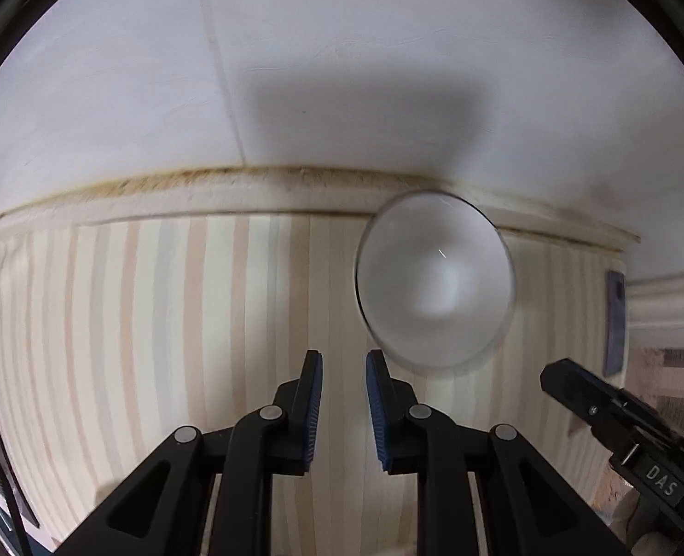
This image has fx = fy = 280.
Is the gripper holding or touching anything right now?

No, its two jaws are open and nothing is between them.

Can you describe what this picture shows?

An open black gripper points towards a round white dish on a striped surface, with a pale wall behind it.

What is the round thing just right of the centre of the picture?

A plain white dish or bowl.

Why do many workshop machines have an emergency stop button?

It lets someone shut the machine down quickly if something goes wrong.

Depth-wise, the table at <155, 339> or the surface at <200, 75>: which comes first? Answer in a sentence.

The nearer one is the surface at <200, 75>.

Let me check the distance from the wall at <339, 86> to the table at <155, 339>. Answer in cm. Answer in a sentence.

They're about 22.6 cm apart.

